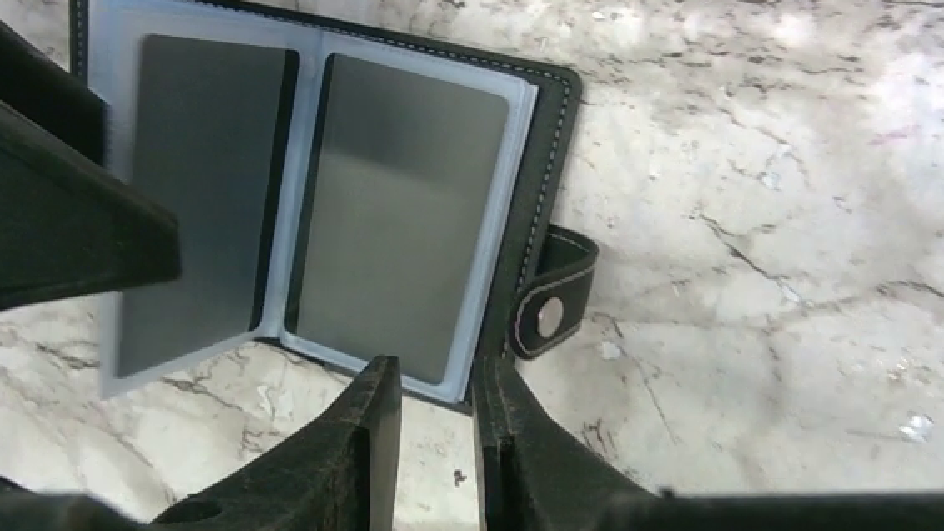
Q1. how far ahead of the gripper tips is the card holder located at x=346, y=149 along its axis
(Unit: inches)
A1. 3.1in

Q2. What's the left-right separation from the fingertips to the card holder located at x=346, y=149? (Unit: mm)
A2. 28mm to the left

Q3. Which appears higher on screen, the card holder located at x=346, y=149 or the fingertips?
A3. the card holder located at x=346, y=149

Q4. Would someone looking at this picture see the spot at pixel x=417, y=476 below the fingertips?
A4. yes

